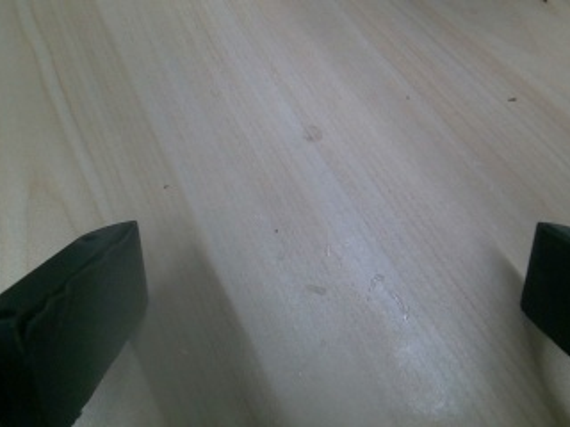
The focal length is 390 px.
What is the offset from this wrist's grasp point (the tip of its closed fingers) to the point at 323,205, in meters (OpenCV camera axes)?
(-0.002, -0.009, -0.004)

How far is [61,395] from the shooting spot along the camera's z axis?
5.7 cm

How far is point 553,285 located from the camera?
0.075 m

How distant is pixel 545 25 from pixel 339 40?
7.7 cm

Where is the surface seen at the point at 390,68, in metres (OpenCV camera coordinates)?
(0.036, -0.050, 0.131)

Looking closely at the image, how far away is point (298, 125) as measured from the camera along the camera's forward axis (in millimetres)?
121

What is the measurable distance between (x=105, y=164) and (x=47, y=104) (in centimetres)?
3.4

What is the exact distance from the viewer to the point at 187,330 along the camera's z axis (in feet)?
0.309

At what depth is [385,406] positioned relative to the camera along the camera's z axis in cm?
8.5

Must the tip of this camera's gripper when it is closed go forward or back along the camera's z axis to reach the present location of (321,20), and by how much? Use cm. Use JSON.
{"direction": "forward", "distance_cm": 3.1}

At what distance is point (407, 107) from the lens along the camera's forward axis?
0.403ft

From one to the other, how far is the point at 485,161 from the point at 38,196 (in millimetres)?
131

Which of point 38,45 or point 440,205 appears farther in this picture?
point 38,45

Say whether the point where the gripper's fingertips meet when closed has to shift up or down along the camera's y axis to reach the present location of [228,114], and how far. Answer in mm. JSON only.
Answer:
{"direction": "up", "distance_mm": 38}

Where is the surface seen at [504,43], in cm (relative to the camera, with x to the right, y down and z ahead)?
(7.9, -6.1, 13.5)

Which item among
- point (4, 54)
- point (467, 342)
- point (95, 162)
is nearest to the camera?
point (467, 342)

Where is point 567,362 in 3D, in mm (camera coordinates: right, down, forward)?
(66, 35, 87)

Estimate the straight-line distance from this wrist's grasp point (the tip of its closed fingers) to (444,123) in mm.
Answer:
51

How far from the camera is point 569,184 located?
10.8cm

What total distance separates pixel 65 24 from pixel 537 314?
177mm

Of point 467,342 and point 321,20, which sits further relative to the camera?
point 321,20

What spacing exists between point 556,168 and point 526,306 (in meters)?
0.047

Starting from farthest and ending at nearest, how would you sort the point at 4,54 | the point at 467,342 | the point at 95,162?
the point at 4,54 > the point at 95,162 > the point at 467,342

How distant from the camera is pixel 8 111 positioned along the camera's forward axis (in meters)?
0.127

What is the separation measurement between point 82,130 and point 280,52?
7.0 centimetres

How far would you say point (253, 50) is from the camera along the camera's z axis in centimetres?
13.7
